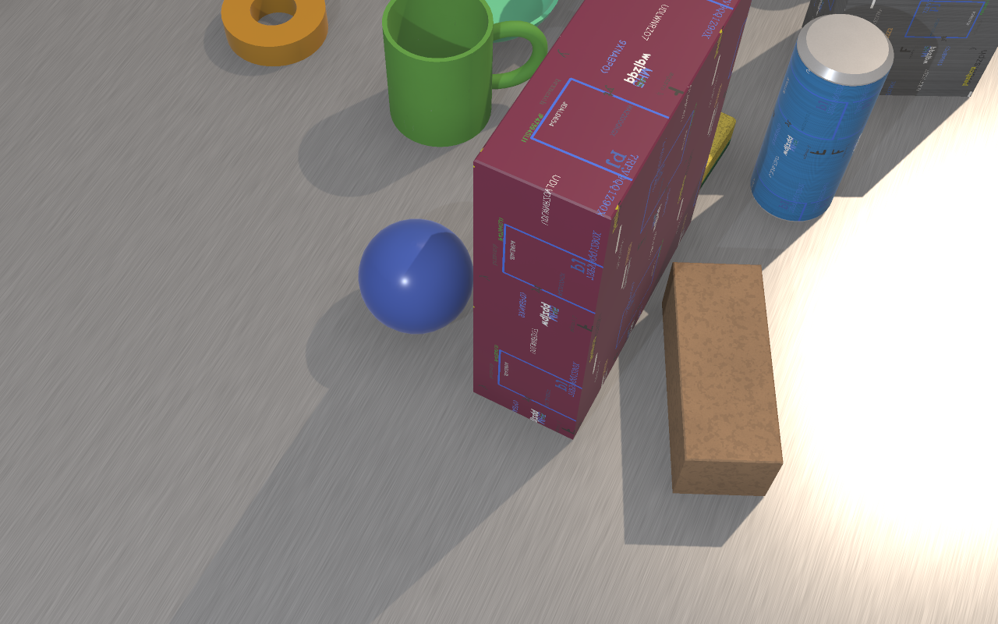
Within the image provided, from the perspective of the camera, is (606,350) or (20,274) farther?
(20,274)

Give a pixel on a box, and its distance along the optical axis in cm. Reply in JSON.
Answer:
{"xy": [720, 381], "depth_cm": 62.2}

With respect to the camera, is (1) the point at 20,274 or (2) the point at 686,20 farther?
(1) the point at 20,274

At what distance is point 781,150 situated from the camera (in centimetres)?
68.6

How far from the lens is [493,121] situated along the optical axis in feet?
2.54

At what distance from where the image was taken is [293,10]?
0.81 m

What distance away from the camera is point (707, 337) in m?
0.64

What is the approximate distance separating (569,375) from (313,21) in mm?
346

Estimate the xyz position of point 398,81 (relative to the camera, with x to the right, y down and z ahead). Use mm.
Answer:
(-63, -144, 722)

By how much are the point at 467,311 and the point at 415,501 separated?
12.5cm

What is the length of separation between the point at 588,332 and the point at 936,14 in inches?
13.87

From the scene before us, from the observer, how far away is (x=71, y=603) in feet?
1.96

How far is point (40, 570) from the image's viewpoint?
0.61 metres

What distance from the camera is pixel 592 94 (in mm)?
505

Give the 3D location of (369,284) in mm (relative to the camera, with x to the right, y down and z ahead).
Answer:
(-72, -15, 645)

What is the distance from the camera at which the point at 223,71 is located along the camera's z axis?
0.79 meters

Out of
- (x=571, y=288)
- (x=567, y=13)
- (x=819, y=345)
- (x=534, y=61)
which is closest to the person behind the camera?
(x=571, y=288)

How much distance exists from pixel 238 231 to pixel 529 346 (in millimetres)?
232
